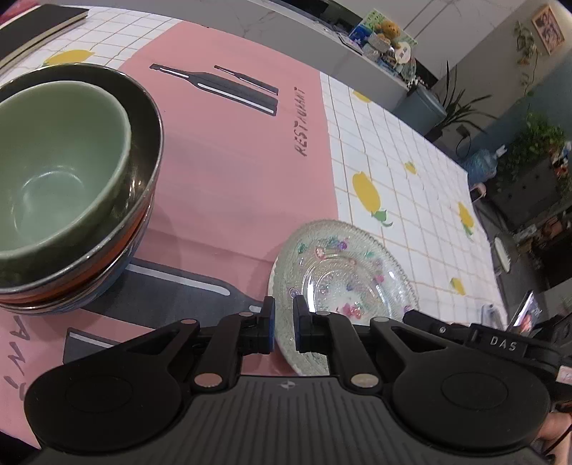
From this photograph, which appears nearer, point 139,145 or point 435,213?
point 139,145

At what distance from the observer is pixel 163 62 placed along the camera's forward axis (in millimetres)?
257

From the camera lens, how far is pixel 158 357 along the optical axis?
0.065 metres

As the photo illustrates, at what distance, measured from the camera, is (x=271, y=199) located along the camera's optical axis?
24.0cm

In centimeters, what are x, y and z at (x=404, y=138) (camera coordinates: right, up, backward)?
(25.0, 21.4, -50.4)

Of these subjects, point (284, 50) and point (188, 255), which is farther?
point (284, 50)

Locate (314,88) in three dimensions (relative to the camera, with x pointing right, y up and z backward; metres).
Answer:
(0.046, 0.253, -0.398)

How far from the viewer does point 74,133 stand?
0.097m

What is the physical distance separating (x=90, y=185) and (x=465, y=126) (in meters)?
2.498

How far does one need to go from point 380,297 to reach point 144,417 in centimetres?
20.4

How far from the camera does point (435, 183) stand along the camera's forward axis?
48.3cm

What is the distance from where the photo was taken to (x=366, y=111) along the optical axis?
46.5cm

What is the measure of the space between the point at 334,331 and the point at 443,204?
0.477 metres

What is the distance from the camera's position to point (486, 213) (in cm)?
204.4

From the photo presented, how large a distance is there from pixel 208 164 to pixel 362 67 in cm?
142.2

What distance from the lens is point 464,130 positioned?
179.3 centimetres

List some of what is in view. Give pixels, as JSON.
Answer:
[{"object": "clear patterned glass plate", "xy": [343, 275]}, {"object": "black book", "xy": [32, 28]}]

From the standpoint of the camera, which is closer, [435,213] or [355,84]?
[435,213]
